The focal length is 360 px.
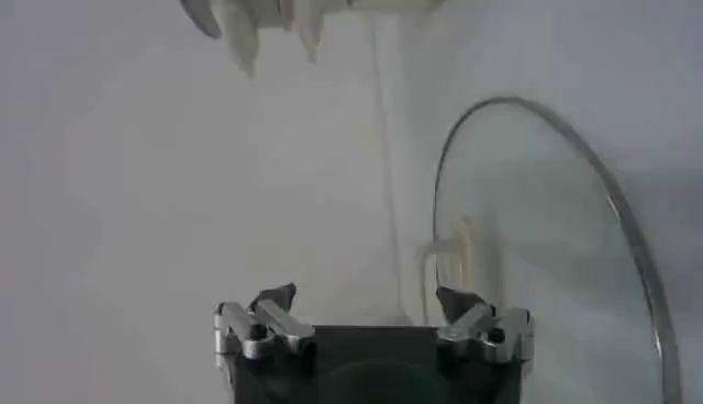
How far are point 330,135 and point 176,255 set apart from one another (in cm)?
36.0

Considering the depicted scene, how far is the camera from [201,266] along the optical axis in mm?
674

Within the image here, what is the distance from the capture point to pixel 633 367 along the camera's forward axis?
0.18 m

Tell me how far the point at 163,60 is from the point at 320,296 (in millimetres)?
507

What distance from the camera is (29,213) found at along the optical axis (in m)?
0.64

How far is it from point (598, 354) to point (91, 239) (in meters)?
0.76

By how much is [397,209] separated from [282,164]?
224mm

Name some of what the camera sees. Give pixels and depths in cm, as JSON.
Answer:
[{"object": "lid", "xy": [549, 253], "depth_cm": 23.3}]

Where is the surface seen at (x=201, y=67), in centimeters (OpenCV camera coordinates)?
(-25.7, -23.5, 62.9)

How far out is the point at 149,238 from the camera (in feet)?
2.17

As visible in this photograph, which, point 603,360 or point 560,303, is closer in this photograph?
point 603,360

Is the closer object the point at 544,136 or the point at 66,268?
the point at 544,136

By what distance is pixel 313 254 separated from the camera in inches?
26.87

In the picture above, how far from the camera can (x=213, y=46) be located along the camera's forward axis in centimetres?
62.6

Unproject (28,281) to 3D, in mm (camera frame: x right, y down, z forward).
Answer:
(-588, 145, 659)

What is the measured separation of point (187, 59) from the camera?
625 millimetres

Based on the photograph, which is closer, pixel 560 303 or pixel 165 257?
pixel 560 303

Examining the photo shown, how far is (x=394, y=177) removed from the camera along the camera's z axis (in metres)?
0.64
